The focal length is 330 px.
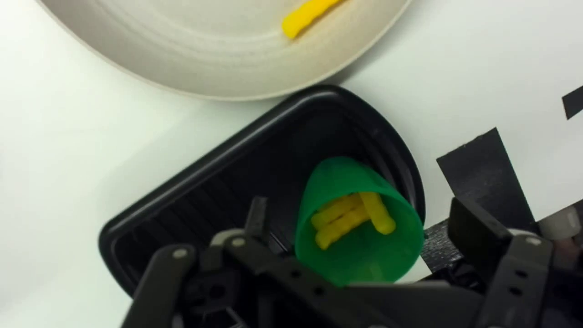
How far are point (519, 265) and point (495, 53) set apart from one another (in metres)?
0.195

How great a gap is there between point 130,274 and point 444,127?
28.0 centimetres

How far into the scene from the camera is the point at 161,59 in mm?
210

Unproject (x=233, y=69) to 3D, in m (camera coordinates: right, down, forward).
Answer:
(-0.039, -0.064, 0.221)

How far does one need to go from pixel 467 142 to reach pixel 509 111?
3.7 cm

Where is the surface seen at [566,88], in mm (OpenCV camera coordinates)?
(203, -57, 248)

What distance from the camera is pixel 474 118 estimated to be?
0.256m

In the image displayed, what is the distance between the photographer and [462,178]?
277 millimetres

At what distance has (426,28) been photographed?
0.229m

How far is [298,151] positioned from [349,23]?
9.8cm

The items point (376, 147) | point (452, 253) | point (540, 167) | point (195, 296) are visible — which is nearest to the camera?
point (195, 296)

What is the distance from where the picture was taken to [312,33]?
0.218 metres

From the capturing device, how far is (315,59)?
21.4 cm

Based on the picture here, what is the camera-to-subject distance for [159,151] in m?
0.263

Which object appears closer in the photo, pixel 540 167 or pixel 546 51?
pixel 546 51

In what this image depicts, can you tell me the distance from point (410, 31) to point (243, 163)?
153 millimetres

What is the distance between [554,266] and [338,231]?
14.7 cm

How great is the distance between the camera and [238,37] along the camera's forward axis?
0.219 m

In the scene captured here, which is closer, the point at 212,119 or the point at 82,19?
the point at 82,19

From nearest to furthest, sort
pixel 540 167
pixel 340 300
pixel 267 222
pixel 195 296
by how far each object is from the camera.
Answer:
pixel 340 300
pixel 195 296
pixel 267 222
pixel 540 167

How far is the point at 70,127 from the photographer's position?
253mm

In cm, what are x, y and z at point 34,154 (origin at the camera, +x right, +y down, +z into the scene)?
(-20.2, -0.9, 26.1)

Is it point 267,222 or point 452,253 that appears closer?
point 267,222
